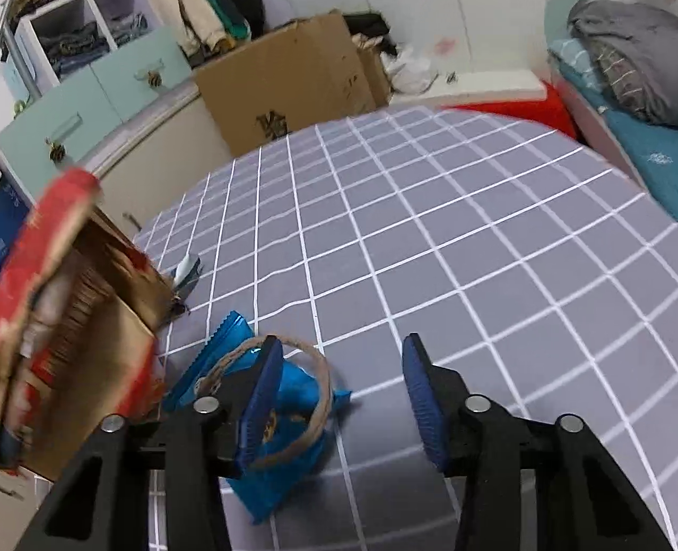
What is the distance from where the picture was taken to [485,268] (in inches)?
6.34

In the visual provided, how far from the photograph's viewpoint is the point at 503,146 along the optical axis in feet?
0.741

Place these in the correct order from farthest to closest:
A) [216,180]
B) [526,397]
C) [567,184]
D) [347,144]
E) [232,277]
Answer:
[216,180] → [347,144] → [232,277] → [567,184] → [526,397]

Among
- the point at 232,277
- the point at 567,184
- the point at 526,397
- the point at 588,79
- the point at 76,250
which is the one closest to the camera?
the point at 76,250

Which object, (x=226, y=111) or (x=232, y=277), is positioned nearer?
(x=232, y=277)

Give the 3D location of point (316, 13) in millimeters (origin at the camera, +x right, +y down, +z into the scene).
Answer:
(-103, -1180, 1129)

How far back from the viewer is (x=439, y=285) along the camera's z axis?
166mm

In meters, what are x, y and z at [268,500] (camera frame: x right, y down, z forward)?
(-0.030, 0.095, 0.111)

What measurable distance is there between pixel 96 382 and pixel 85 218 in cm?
5.8

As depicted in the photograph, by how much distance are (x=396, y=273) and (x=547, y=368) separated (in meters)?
0.097

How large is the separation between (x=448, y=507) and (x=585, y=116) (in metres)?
1.214

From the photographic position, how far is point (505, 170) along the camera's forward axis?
0.205m

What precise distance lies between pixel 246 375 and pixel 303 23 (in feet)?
2.943

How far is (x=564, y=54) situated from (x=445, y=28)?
52.8 centimetres

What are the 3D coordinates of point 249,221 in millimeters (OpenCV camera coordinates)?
(-79, -48, 280)

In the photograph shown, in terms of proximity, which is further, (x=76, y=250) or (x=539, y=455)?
(x=76, y=250)

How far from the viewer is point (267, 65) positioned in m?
0.776

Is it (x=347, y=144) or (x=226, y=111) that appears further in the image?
(x=226, y=111)

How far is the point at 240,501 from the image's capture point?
12.1cm

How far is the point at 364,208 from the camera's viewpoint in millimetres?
232

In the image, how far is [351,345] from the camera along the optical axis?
0.529ft

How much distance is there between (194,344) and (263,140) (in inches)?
36.99

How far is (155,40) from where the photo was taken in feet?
2.531
